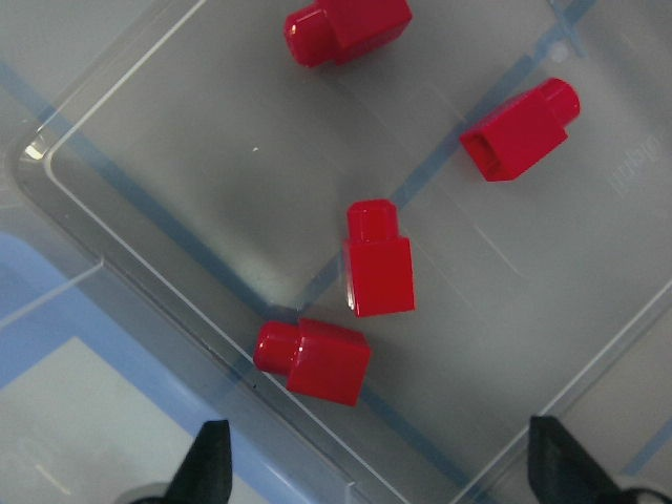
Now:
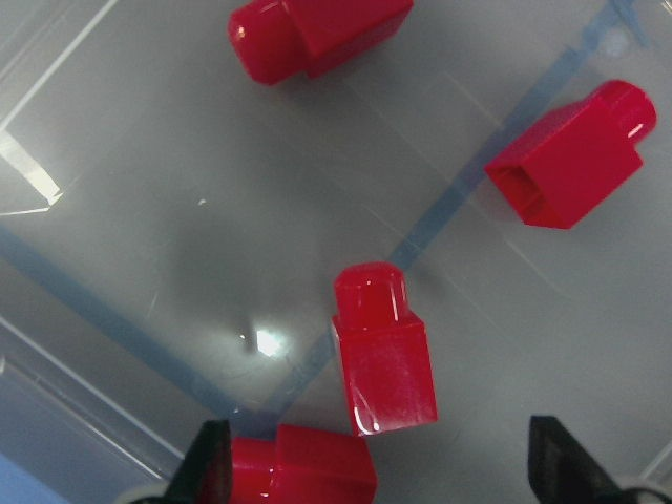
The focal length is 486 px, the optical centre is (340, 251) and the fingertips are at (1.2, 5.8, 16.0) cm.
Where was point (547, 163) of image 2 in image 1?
[500, 133]
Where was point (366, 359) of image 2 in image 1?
[367, 262]
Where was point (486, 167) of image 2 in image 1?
[460, 137]
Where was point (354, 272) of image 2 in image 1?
[361, 204]
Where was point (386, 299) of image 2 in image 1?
[383, 222]
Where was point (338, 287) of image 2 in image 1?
[349, 213]
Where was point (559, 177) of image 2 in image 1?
[508, 144]
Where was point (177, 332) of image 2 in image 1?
[229, 245]
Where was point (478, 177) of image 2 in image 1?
[455, 146]
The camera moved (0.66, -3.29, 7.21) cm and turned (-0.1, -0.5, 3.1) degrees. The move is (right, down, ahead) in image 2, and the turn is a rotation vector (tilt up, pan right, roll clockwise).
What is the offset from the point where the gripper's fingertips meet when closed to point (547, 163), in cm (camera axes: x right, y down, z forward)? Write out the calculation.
Same point in image 1: (500, 133)
Lens distortion: small
With the camera's turn undone = (500, 133) rotated by (0.1, 0.5, -3.1) degrees = (498, 123)
Disparity in x = 498 - 547 = -49 px
Pixels from centre = 498 - 340 = 158 px
Depth = (focal length * move right - pixels from centre * move ahead) / disparity = (486 * 0.66 - 158 * 7.21) / (-49) = (320.76 - 1139.18) / (-49) = -818.42 / (-49) = 16.7 cm
Right of the camera = (x - centre x) * depth / focal length = (547 - 340) * 16.7 / 486 = 7.1 cm
Down from the camera = (y - centre y) * depth / focal length = (163 - 251) * 16.7 / 486 = -3.0 cm
Offset = (right, down, depth) - fingertips = (7.1, -3.0, 16.7) - (1.2, 5.8, 16.0) = (5.9, -8.8, 0.7) cm
Is that point where the fingertips would close? no
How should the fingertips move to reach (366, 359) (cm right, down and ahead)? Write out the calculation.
Same point in image 1: (367, 262)
Lens distortion: small
With the camera's turn undone = (367, 262) rotated by (0.1, 0.5, -3.1) degrees = (372, 260)
Disparity in y = 260 - 359 = -99 px
Pixels from centre = 260 - 251 = 9 px
Depth = (focal length * move down - pixels from centre * move ahead) / disparity = (486 * (-3.29) - 9 * 7.21) / (-99) = (-1598.94 - 64.89) / (-99) = -1663.83 / (-99) = 16.8 cm
Right of the camera = (x - centre x) * depth / focal length = (366 - 340) * 16.8 / 486 = 0.9 cm
Down from the camera = (y - centre y) * depth / focal length = (359 - 251) * 16.8 / 486 = 3.7 cm
Offset = (right, down, depth) - fingertips = (0.9, 3.7, 16.8) - (1.2, 5.8, 16.0) = (-0.3, -2.1, 0.8) cm
Is that point where the fingertips would close? no
